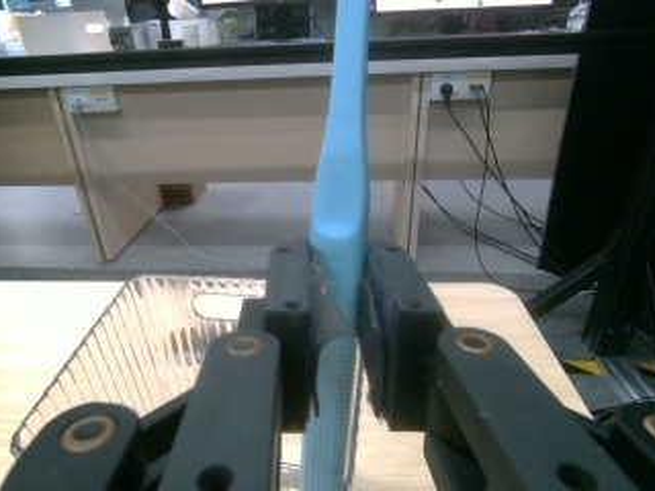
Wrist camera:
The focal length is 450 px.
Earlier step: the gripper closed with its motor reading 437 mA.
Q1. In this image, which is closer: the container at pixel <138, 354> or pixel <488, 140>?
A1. container at pixel <138, 354>

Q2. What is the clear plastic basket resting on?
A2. A light wooden table

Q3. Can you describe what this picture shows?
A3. A black robotic gripper holds a long light blue plastic object upright above a wooden table with a clear basket on it, with desks and cables in the background.

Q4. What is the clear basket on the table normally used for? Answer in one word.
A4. Storage

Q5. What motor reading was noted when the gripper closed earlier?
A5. 437 mA

